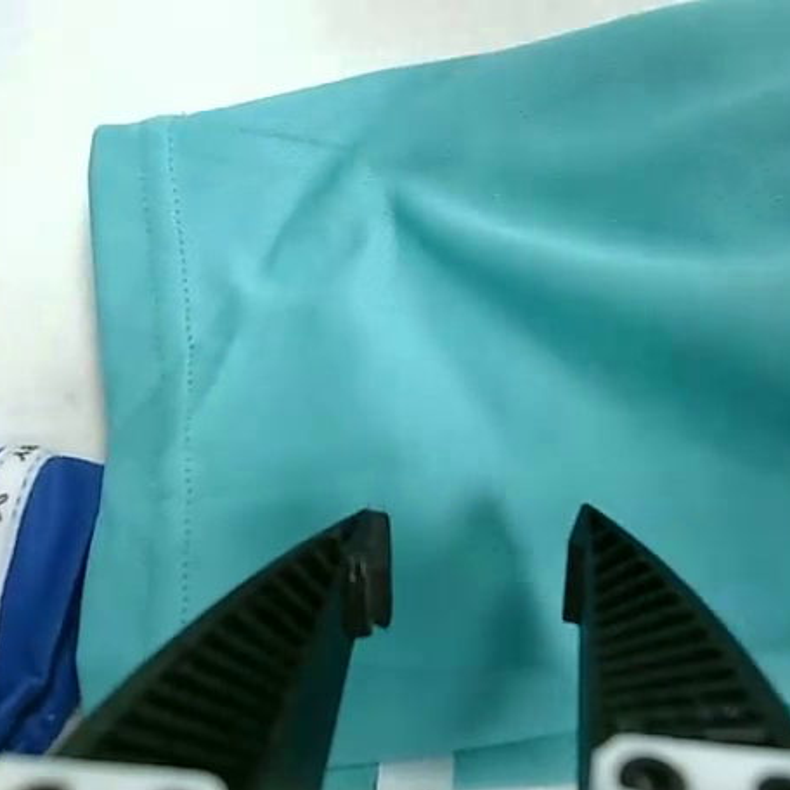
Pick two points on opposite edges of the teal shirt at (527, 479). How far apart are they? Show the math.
Physical span ≈ 15.2 cm
Edges: (527, 45), (527, 742)
Span in the image = 742 − 45 = 697 px
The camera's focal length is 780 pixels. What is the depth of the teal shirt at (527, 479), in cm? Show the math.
Distance = focal length × physical span / span in the image = 780 × 15.2 / 697 = 17.0 cm
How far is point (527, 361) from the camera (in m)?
0.166
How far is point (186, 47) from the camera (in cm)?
21.0
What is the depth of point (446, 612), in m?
0.153
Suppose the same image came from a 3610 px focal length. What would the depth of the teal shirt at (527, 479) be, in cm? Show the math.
Distance = focal length × physical span / span in the image = 3610 × 15.2 / 697 = 78.7 cm
